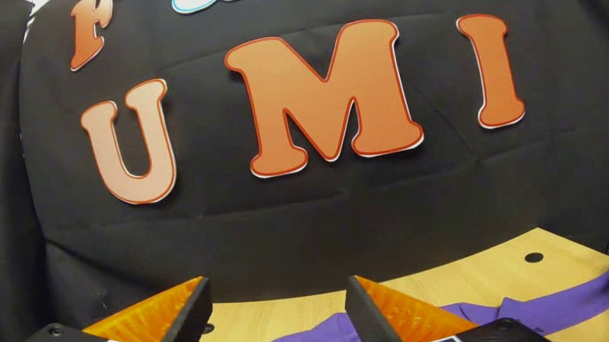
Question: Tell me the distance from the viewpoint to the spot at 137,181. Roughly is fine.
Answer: Close to 26 inches.

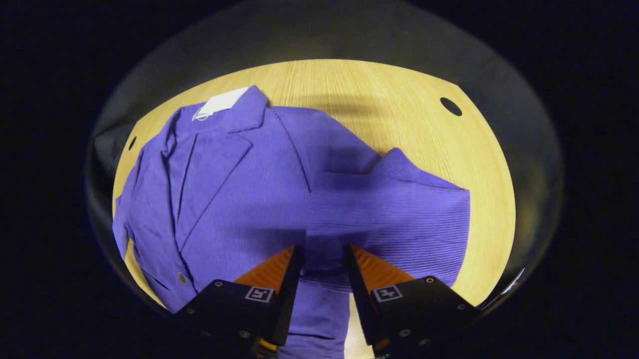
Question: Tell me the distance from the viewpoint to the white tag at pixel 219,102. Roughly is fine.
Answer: Close to 7 inches.

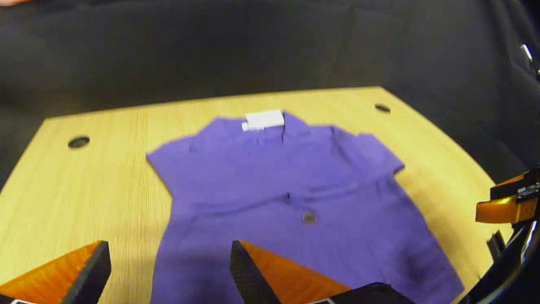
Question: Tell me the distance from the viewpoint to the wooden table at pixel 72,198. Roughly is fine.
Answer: Close to 14 inches.

